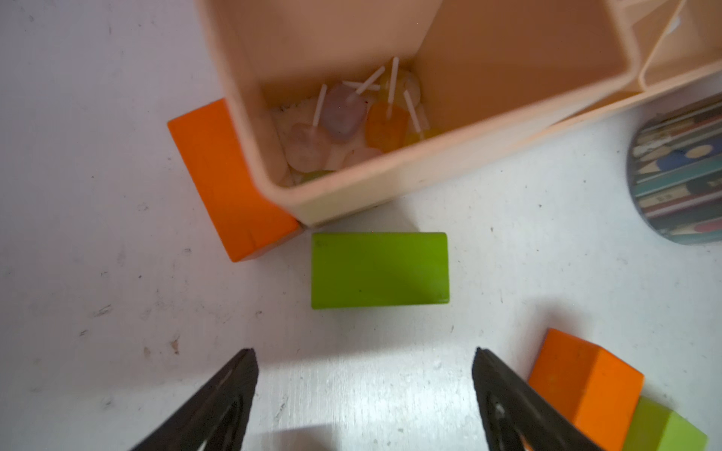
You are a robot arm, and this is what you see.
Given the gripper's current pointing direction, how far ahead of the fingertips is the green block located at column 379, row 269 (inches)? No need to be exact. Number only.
1

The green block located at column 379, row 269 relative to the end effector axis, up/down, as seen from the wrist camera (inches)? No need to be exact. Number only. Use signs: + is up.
1

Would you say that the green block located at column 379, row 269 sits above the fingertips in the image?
yes

